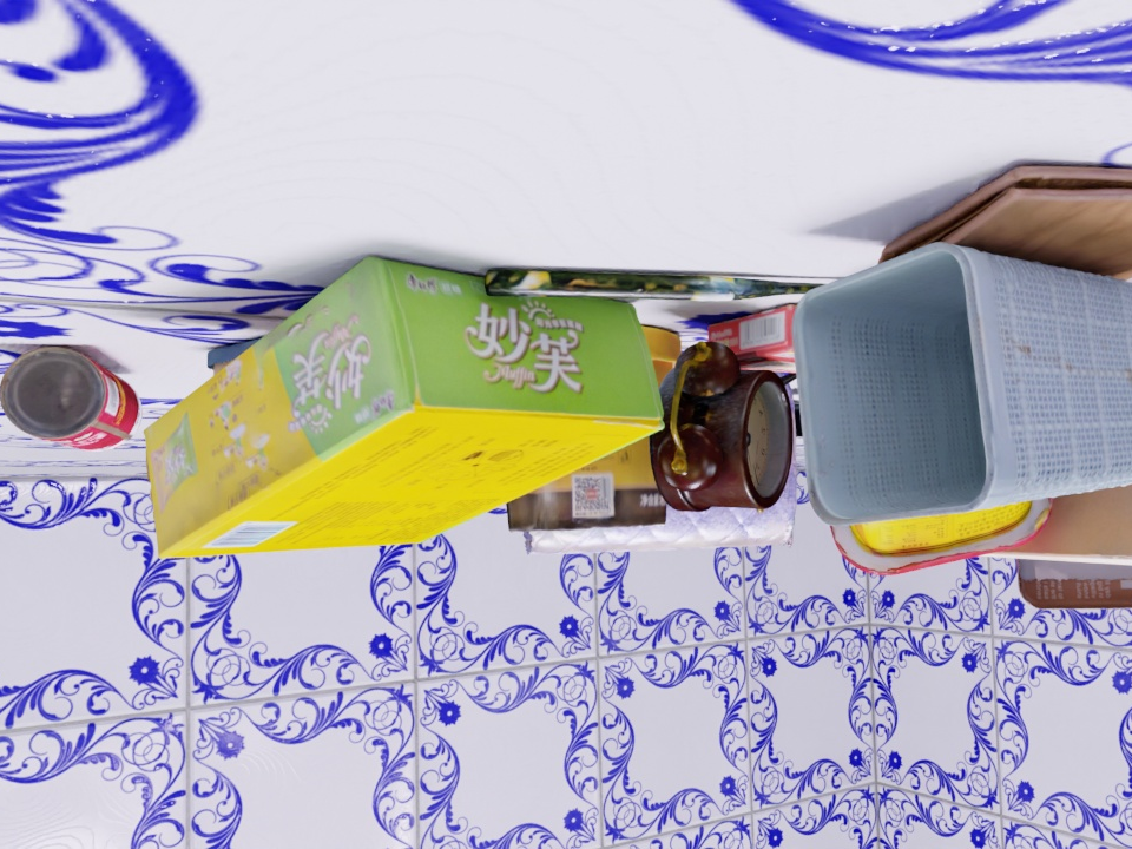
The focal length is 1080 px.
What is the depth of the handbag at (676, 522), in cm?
76.8
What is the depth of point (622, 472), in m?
0.586
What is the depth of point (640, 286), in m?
0.470
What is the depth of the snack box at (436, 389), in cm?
53.0
